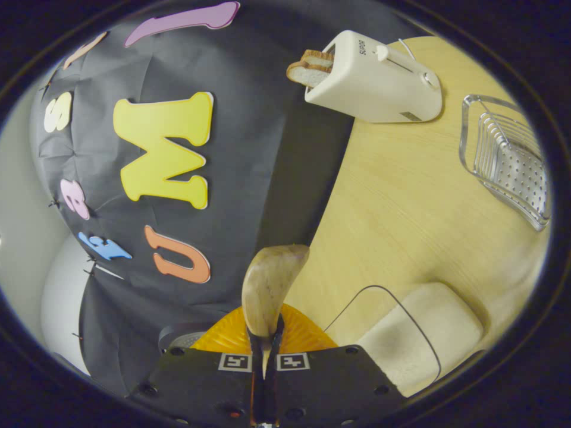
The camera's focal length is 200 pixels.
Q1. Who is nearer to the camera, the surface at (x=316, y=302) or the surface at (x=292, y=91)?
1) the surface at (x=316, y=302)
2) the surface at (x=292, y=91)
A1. 2

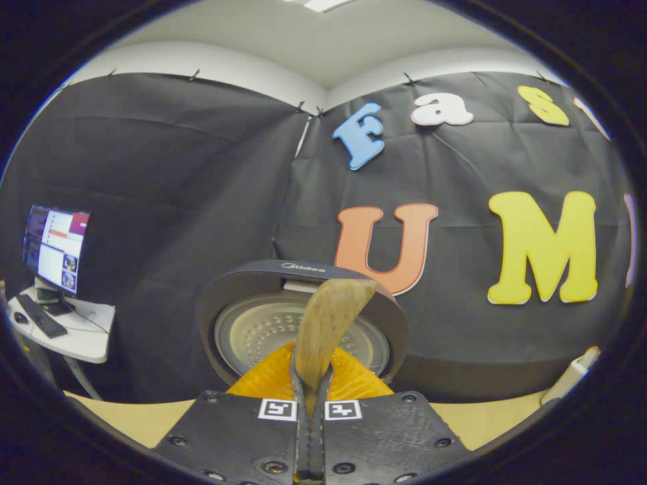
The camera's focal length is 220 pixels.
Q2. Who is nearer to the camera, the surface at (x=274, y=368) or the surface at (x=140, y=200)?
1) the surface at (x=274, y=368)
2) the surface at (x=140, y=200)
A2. 1

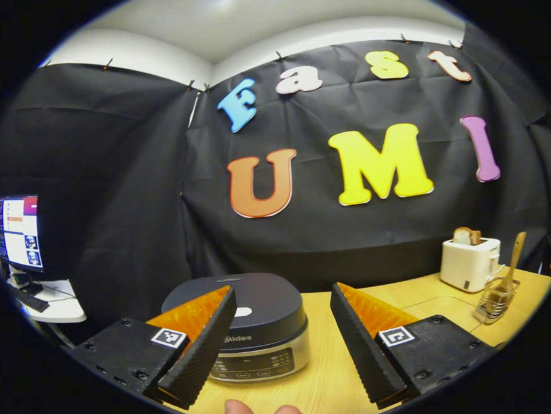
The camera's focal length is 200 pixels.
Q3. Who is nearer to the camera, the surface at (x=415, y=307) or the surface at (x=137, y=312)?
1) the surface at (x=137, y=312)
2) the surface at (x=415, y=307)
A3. 2

